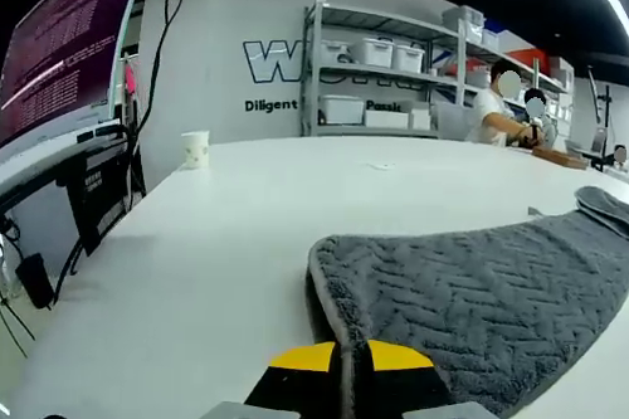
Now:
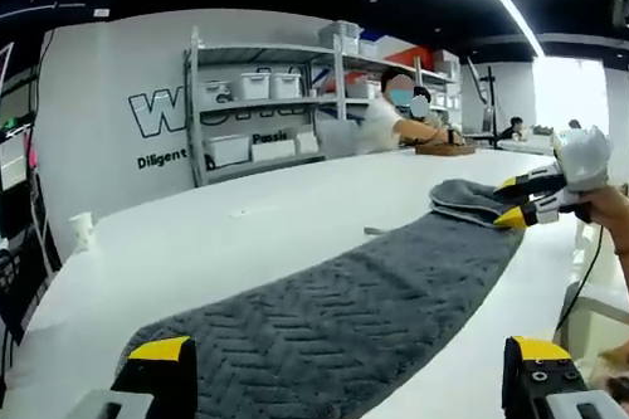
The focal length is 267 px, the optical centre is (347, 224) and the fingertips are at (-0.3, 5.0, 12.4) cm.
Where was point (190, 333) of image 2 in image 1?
[401, 262]
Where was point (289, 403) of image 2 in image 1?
[535, 340]
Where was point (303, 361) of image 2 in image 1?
[532, 306]
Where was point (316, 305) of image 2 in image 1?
[522, 259]
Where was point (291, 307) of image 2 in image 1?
[501, 256]
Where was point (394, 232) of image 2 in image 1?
[553, 217]
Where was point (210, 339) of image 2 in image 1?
[429, 271]
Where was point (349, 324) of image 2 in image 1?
[556, 281]
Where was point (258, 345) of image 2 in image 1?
[486, 284]
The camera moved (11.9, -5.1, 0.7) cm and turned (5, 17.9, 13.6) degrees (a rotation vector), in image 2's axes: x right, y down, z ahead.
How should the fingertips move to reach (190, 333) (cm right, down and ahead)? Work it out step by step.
Same point in image 1: (401, 262)
Lens distortion: too large to triangulate
Depth ≈ 18.6 cm
Right of the camera ≈ -13.4 cm
Down from the camera ≈ 9.3 cm
From the fingertips = (right, down, depth) - fingertips = (-13.4, 9.3, 18.6) - (-0.3, 5.0, 12.4) = (-13.1, 4.3, 6.2) cm
Between the fingers? no
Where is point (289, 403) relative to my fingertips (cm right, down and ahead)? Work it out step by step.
Same point in image 1: (535, 340)
Lens distortion: too large to triangulate
Depth ≈ 13.1 cm
Right of the camera ≈ -3.4 cm
Down from the camera ≈ 10.6 cm
From the fingertips = (right, down, depth) - fingertips = (-3.4, 10.6, 13.1) - (-0.3, 5.0, 12.4) = (-3.1, 5.6, 0.7) cm
Between the fingers? no
